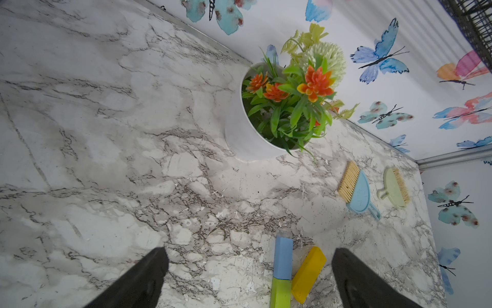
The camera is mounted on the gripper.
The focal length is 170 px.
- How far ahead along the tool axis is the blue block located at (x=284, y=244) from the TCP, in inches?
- 5.8 inches more.
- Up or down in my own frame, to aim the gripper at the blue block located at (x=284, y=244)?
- It's down.
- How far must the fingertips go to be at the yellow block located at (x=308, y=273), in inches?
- 11.3 inches from the fingertips.
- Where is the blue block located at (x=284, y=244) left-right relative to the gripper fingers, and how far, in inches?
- Maybe 2.5 inches to the right.
